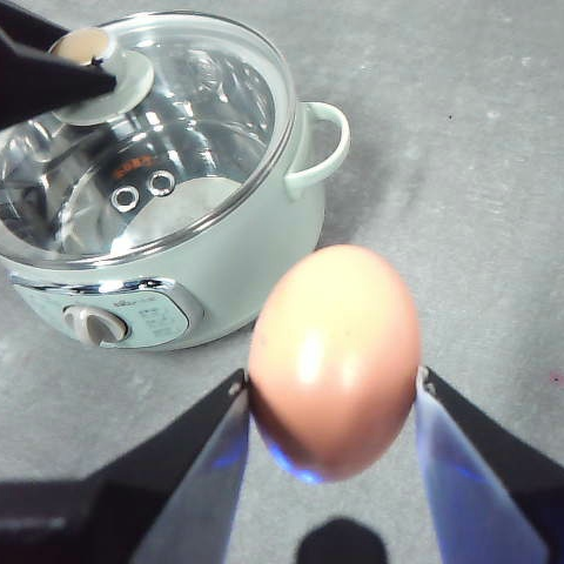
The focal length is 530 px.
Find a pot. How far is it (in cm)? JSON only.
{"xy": [243, 264], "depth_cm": 35.3}
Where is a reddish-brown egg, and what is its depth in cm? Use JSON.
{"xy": [335, 354], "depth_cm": 11.3}
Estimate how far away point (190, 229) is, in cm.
31.1
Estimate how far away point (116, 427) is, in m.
0.40
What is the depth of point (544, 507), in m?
0.07
